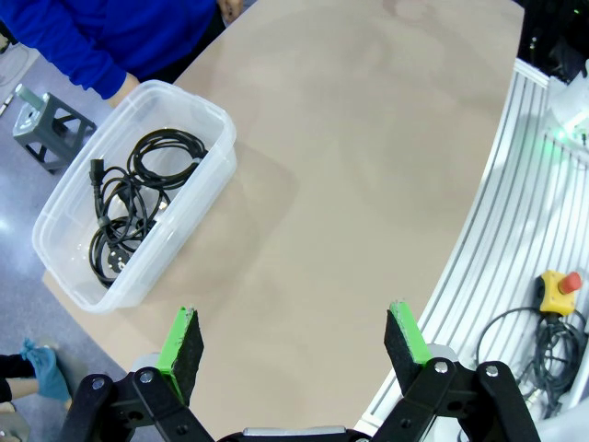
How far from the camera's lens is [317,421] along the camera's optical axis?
16.12 inches

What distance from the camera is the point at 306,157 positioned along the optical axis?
0.526 m

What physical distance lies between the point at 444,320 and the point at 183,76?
0.706 m

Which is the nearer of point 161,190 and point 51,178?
point 161,190

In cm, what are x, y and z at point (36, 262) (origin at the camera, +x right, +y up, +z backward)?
(-149.1, -19.8, -153.1)

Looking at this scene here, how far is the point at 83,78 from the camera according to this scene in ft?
1.904

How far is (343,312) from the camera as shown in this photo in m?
0.451

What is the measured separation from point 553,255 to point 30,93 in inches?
86.49

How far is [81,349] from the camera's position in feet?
4.489

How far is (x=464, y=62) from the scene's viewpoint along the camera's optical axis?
22.08 inches

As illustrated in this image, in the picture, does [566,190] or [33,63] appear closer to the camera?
[566,190]

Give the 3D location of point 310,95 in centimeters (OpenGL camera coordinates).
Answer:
(3.2, 23.8, -56.3)

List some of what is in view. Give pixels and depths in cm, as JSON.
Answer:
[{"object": "ribbed white rail", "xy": [515, 231], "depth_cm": 59.7}, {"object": "bin", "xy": [209, 199], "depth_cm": 49.2}]

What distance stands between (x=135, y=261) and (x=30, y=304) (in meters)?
1.749

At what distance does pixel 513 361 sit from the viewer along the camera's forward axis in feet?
1.724

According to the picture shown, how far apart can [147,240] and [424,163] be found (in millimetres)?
426

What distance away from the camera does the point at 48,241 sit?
42.8 centimetres

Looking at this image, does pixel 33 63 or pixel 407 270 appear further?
pixel 33 63
